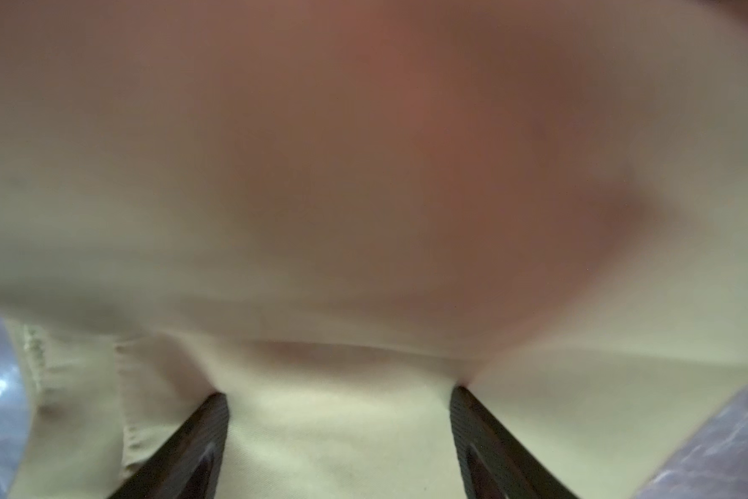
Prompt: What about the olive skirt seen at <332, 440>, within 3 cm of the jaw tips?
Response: Yes.

